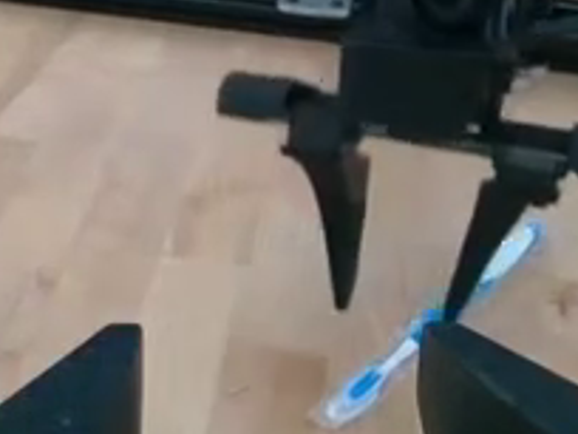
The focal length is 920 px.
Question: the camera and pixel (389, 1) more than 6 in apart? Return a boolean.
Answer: True

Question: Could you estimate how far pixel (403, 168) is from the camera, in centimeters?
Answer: 54.9 cm

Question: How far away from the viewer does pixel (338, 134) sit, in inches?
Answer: 15.3 in

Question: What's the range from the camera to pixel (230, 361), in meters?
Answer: 0.433 m

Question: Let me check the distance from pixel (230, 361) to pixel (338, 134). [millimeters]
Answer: 122 mm

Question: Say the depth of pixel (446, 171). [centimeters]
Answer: 55.0 cm

